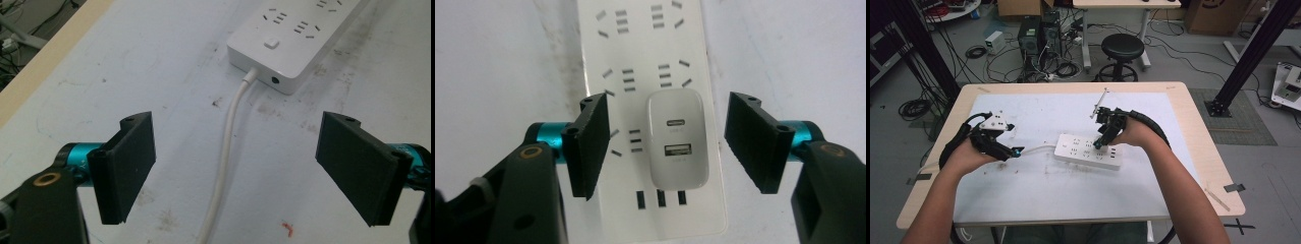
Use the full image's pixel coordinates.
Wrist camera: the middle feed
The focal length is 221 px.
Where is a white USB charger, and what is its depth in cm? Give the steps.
Pixel: (677, 138)
Opposite edges: (672, 89), (681, 190)
Size in pixels = √((681 − 672)² + (190 − 89)²) = 101 px
Actual size ≈ 6.6 cm
Distance = focal length × actual size ÷ size in pixels = 221 × 6.6 ÷ 101 = 14.4 cm
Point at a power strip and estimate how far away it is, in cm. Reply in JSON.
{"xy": [638, 61], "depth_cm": 15.1}
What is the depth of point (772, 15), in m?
0.177
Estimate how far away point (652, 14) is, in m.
0.151
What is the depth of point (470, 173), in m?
0.185
